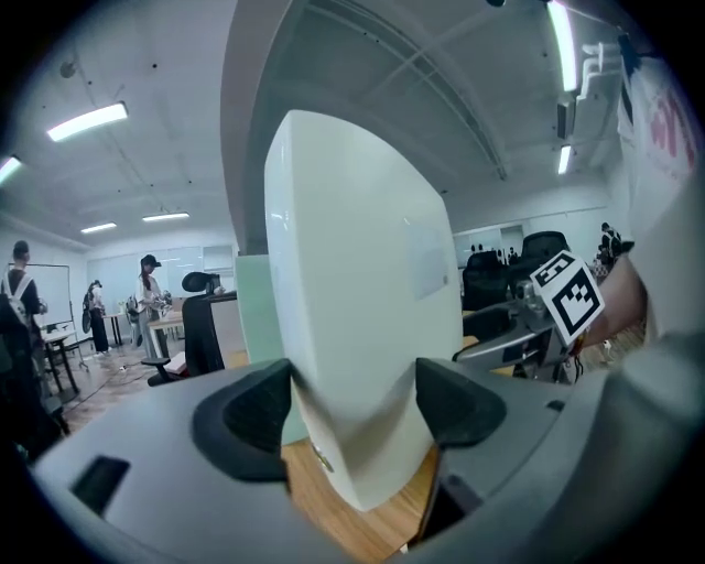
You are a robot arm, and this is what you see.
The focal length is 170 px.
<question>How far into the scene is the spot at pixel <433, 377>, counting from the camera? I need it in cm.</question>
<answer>6.8cm</answer>
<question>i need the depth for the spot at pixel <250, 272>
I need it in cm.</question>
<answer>20.3cm</answer>
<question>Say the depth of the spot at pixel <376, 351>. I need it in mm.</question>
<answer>80mm</answer>
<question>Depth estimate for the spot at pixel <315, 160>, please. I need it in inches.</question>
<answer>2.6in</answer>
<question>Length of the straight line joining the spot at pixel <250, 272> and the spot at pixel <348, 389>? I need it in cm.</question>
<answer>20.1cm</answer>
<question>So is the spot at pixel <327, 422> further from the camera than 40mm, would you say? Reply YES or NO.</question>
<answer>YES</answer>
